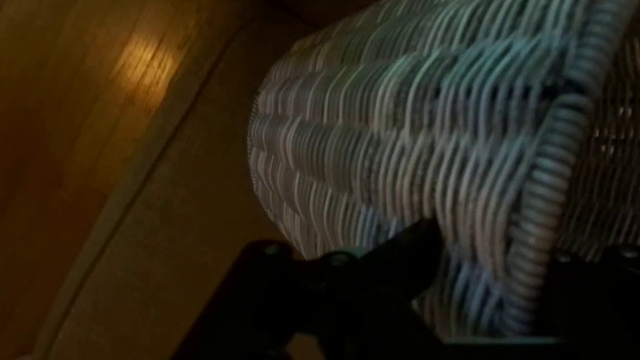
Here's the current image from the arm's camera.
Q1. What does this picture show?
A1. It shows a pale woven basket tipped on its side on a brown surface, with dark gripper parts in front and a wooden floor to the left.

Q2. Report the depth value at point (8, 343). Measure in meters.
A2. 0.983

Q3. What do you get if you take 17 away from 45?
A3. Taking 17 away from 45 leaves 28.

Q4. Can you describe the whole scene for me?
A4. A pale, wicker-like basket lies on its side on a brown, cushion-like surface, with dark gripper parts along the bottom of the view. A shiny wooden floor is visible at the left. The lighting is dim and the picture is a bit blurry.

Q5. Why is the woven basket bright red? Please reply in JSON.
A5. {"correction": "The woven basket is not bright red; it looks pale grey or whitish."}

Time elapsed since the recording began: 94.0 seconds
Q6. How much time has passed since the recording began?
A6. 94.0 seconds

